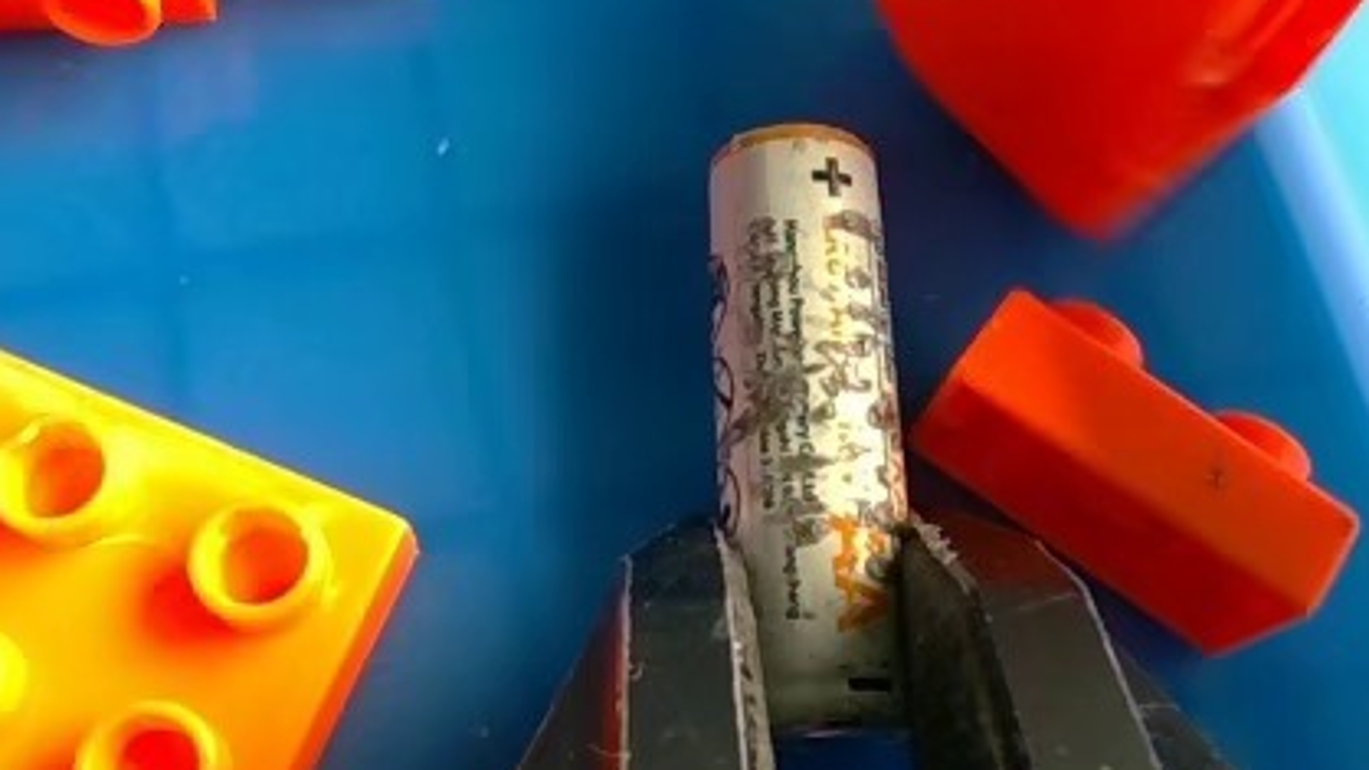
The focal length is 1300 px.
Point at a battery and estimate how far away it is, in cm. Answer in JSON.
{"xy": [800, 404], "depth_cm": 9.2}
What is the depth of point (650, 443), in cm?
10.7
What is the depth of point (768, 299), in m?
0.096
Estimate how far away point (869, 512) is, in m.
0.090
